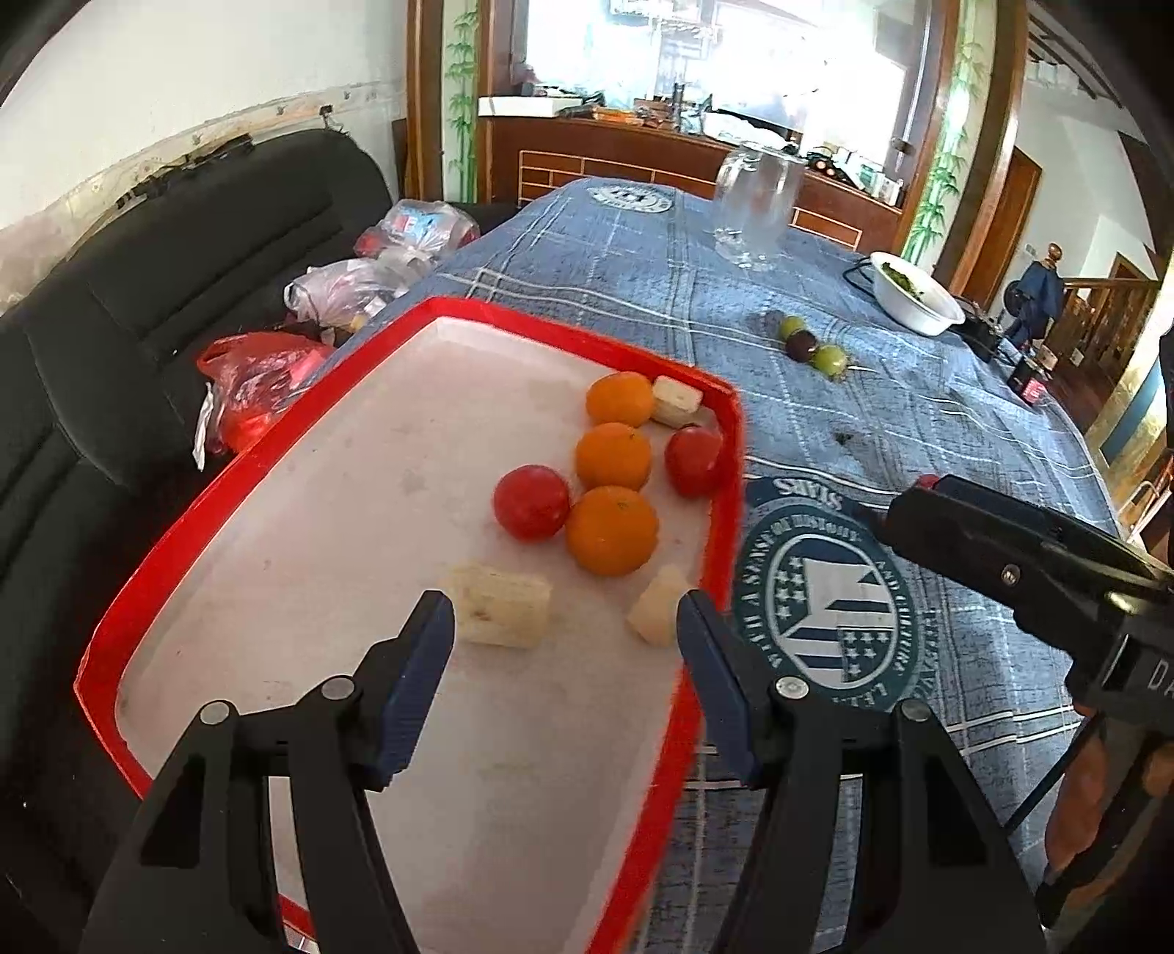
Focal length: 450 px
Can I get the width of the red tomato at pixel [532, 498]? Round it.
3 centimetres
how wide the orange at pixel [613, 528] is?
A: 4 centimetres
B: 7 centimetres
A: 4 centimetres
Give the depth of the red tomato at pixel [532, 498] relative to the camera.
A: 10 centimetres
B: 17 centimetres
B: 17 centimetres
hey which is further back, the white bowl or the orange at pixel [613, 528]
A: the white bowl
B: the orange
A: the white bowl
What's the distance from my viewpoint to the red-rimmed tray?
A: 13 centimetres
B: 20 centimetres
C: 8 centimetres
A: 13 centimetres
